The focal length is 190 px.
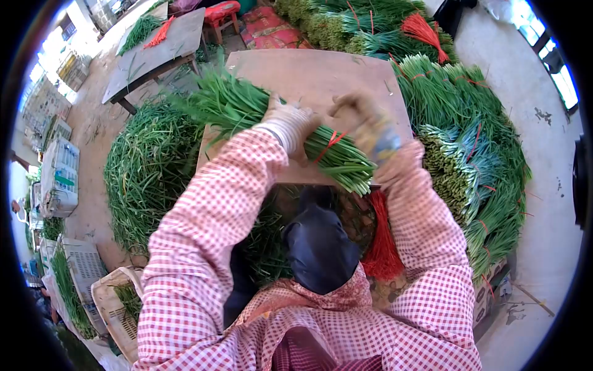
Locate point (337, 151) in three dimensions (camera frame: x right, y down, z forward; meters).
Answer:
(0.073, -0.055, 0.347)

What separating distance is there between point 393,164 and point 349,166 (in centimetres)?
11.6

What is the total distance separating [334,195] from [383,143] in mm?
606

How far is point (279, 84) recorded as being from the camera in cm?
50.1

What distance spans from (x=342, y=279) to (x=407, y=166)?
0.861 feet

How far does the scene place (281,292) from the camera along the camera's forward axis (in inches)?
14.82

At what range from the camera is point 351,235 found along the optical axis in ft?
2.650

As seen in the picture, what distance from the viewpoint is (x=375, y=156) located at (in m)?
0.242

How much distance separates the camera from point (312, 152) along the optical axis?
0.370 metres

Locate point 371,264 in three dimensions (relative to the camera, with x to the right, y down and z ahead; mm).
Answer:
(308, 351, 701)

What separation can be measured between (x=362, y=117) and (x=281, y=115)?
0.131 m

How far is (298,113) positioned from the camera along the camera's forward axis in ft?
1.033

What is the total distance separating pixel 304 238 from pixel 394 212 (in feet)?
0.614

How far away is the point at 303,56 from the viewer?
539 millimetres

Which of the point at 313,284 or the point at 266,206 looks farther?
the point at 266,206

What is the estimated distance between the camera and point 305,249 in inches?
14.47

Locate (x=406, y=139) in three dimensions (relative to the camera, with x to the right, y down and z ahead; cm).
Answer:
(31.1, -11.9, 47.3)

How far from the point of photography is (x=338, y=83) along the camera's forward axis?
507 millimetres

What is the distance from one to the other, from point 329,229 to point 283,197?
0.490 metres
